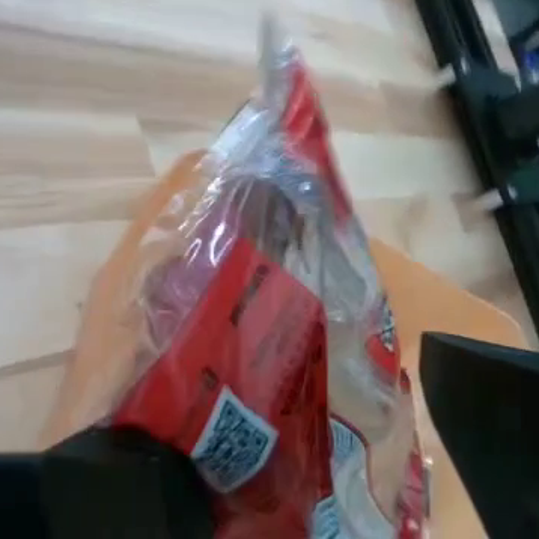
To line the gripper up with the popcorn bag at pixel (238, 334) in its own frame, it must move 0.014 m up.
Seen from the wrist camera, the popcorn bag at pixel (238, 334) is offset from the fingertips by 0.018 m to the left.
